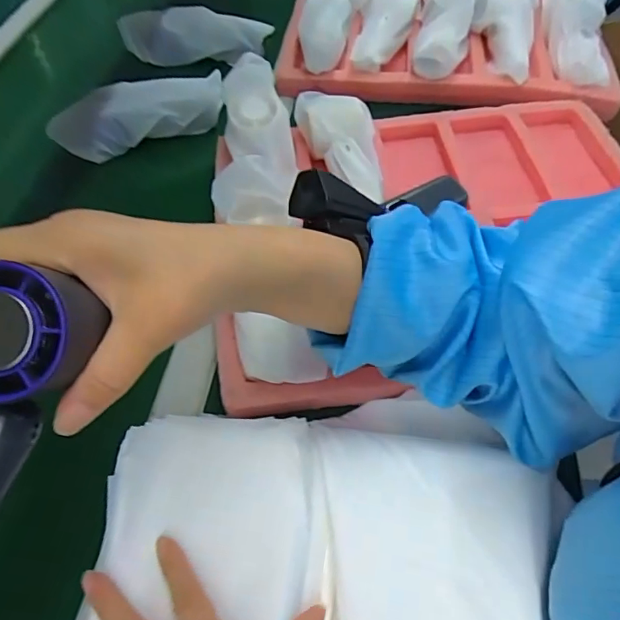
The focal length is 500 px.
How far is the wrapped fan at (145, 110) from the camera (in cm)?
57.1
